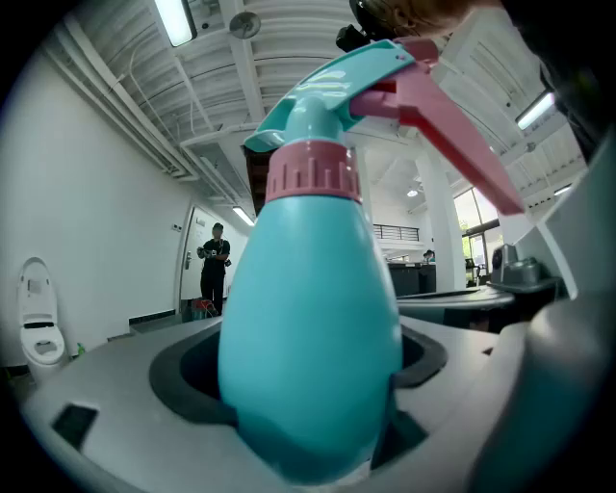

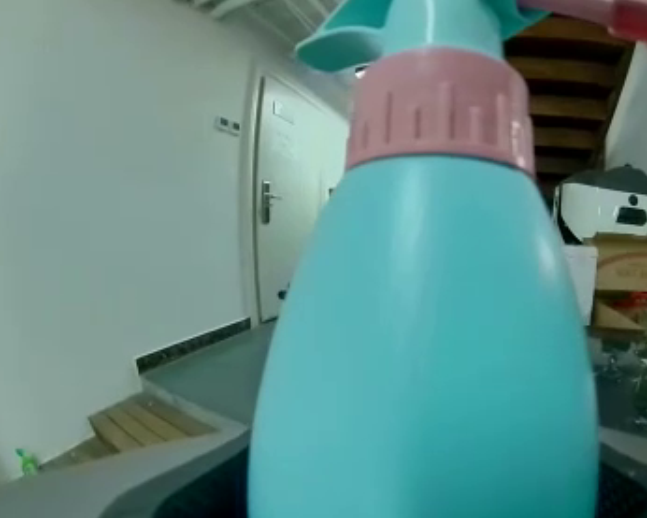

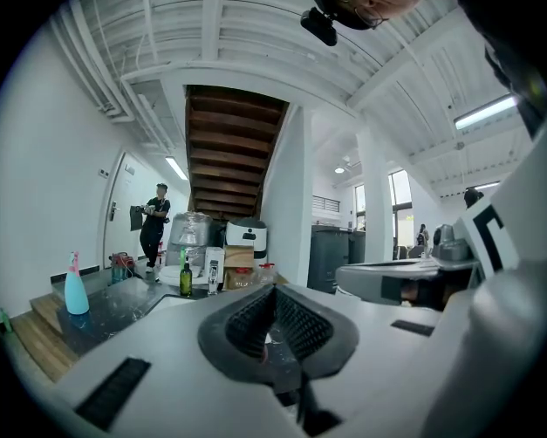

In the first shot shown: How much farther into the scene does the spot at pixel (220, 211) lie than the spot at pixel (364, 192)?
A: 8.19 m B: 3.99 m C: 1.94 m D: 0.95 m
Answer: C: 1.94 m
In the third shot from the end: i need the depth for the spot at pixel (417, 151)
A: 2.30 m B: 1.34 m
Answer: B: 1.34 m
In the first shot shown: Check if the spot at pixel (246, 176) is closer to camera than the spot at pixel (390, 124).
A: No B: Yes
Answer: A: No
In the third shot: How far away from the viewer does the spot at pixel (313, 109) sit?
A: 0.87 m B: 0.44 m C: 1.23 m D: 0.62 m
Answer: C: 1.23 m
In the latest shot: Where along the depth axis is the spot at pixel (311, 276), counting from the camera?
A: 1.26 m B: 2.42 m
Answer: A: 1.26 m
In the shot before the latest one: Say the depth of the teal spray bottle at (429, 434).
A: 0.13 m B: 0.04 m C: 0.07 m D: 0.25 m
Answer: B: 0.04 m
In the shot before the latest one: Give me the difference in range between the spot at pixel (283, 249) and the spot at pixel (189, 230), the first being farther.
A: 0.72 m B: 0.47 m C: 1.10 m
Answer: A: 0.72 m
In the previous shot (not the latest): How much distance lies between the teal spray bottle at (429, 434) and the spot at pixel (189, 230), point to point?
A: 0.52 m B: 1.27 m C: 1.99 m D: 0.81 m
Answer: C: 1.99 m
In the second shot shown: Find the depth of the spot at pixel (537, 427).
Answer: 0.03 m
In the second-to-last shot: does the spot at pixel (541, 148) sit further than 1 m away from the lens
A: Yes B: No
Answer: A: Yes
